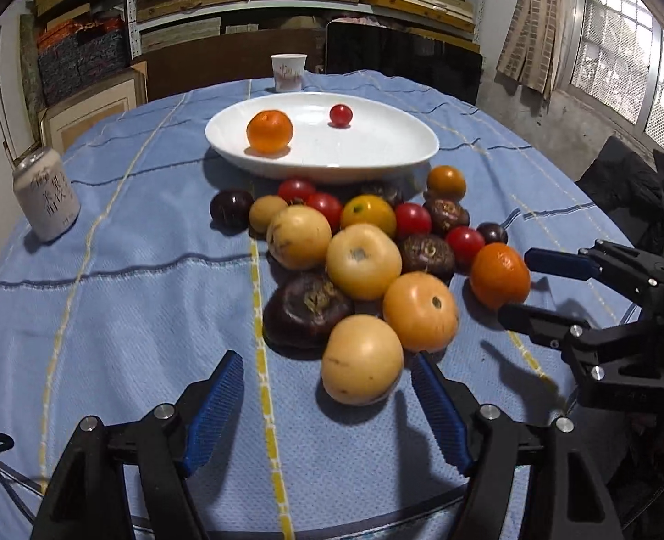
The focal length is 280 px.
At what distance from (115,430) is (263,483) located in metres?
0.067

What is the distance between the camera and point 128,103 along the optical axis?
0.871 m

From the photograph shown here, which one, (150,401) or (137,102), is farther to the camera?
(137,102)

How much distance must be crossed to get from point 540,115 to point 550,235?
4.932ft

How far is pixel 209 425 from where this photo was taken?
7.2 cm

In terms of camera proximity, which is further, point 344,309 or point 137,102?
point 137,102

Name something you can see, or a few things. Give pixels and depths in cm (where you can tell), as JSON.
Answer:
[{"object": "blue checked tablecloth", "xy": [115, 266], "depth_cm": 16.9}, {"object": "paper cup", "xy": [288, 72], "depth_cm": 45.2}, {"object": "can", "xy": [47, 194]}, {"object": "white plate", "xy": [377, 151], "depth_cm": 29.5}, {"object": "pale yellow fruit", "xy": [362, 359], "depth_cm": 10.6}]

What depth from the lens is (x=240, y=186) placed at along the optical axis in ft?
0.795

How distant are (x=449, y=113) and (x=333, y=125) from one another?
0.258 metres

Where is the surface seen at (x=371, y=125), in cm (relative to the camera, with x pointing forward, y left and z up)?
(34.8, -5.4, 19.7)

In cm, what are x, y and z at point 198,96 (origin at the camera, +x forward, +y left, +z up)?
(49.4, 29.5, 39.3)

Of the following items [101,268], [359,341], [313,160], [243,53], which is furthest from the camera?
[243,53]

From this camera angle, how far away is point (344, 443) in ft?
0.363

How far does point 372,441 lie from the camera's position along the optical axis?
11.2 centimetres

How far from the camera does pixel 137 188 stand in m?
0.241

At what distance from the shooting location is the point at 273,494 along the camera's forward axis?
9.0 centimetres

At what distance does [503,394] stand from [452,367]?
0.037 metres

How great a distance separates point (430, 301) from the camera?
13.5cm
